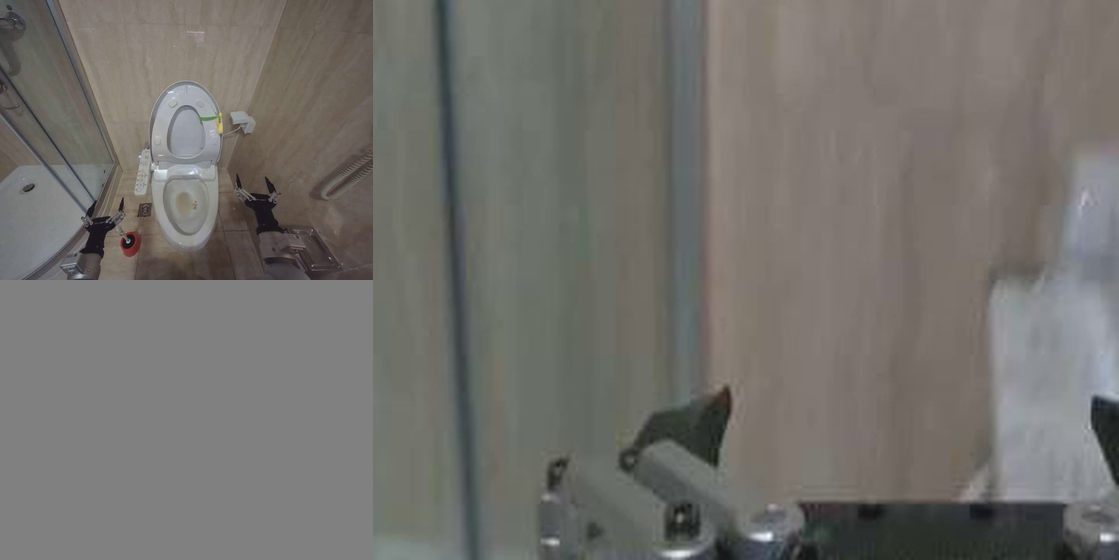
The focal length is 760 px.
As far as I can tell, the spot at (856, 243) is 78.9 centimeters from the camera.
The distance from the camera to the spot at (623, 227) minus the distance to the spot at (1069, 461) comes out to 41.5 centimeters.
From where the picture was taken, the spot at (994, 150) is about 74.1 centimeters away.
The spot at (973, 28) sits 72.6 centimeters from the camera.
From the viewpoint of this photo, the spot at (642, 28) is 76.4 centimeters away.
